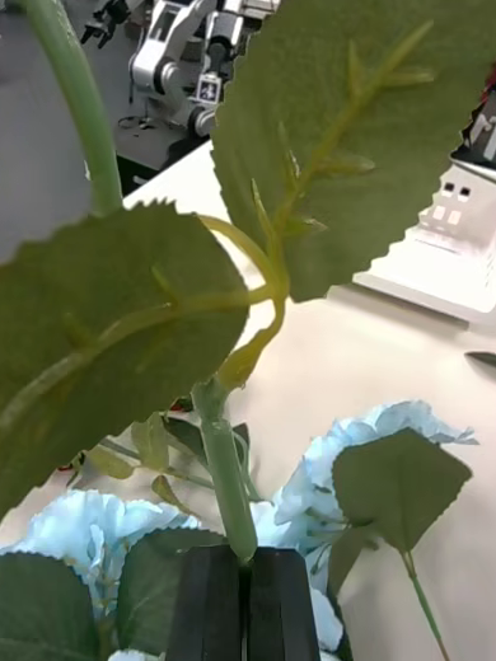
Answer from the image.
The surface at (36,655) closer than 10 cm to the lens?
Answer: No.
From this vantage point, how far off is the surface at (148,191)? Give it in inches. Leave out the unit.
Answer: 31.1
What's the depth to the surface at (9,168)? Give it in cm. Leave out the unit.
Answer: 238.3
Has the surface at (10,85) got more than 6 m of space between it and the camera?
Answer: No.
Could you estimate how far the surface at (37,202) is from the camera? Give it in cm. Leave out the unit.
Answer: 218.8
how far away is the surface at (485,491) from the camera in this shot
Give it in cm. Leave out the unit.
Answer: 45.5
